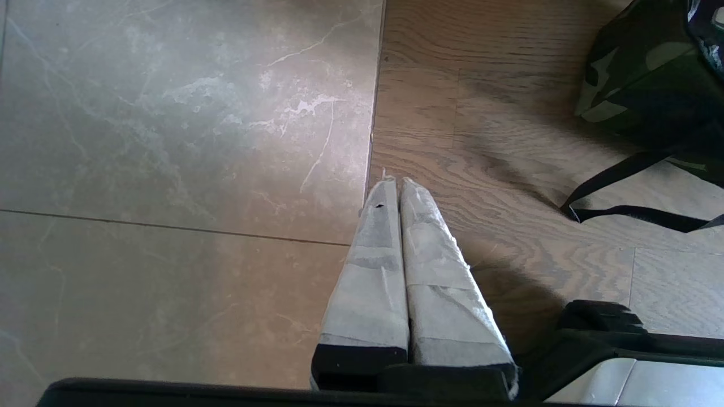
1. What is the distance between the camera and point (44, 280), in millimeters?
~594 millimeters.
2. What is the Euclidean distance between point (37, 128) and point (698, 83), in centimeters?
~93.7 centimeters.
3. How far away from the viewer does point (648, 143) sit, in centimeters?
~52.3 centimeters.
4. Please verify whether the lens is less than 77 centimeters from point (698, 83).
Yes.
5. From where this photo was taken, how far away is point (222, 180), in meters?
~0.581 meters.
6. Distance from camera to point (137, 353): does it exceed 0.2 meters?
Yes.
